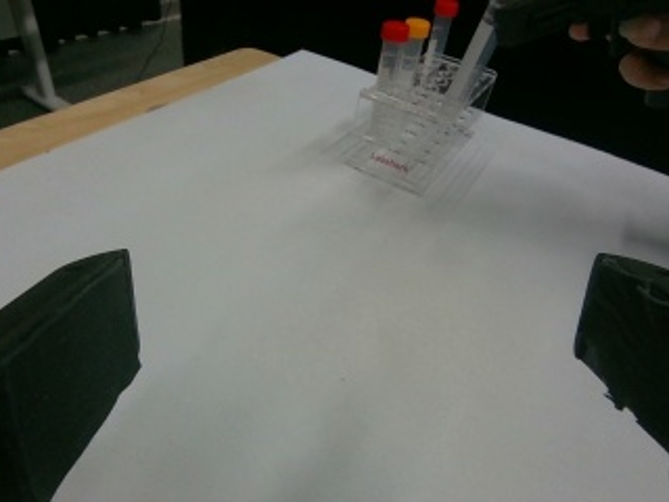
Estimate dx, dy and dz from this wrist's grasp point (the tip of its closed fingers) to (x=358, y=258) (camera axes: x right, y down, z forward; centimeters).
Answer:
(1.2, -0.1, 22.2)

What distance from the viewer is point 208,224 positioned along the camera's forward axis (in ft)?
1.102

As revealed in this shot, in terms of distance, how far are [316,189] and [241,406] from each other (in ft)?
0.696

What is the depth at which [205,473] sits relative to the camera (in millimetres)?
205

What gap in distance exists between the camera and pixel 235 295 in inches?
11.36

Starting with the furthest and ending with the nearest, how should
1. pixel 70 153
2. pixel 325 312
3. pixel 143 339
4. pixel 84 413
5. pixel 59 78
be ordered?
pixel 59 78 > pixel 70 153 > pixel 325 312 > pixel 143 339 > pixel 84 413

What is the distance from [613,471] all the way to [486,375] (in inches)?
2.97

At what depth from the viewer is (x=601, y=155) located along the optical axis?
0.536m

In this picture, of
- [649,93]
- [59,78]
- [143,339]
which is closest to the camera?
[143,339]

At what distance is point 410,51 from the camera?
401 mm

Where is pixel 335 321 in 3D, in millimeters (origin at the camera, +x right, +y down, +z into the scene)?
(0, 44, 286)

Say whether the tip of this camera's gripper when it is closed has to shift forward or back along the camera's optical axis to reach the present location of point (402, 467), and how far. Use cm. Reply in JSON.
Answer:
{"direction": "forward", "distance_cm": 11.0}

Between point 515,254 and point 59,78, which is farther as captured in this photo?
point 59,78

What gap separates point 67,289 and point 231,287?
8.97 inches

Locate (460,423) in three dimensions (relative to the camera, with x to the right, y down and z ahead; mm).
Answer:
(68, 93, 246)

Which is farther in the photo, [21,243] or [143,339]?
[21,243]

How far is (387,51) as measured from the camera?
14.38 inches

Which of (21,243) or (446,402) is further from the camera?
(21,243)

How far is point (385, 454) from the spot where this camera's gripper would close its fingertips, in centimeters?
15.0

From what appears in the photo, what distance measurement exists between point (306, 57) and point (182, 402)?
0.540 metres

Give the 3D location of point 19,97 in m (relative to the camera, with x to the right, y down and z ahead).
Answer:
(-1.174, -0.574, 1.620)

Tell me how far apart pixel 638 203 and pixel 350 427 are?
1.298 feet

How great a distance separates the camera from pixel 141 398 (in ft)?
0.741

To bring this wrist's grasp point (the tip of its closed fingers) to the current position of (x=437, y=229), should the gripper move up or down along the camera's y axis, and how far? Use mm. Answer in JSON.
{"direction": "up", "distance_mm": 25}

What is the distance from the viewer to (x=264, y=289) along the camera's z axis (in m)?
0.296

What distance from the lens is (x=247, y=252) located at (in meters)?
0.321

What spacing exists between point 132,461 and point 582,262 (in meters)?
0.350
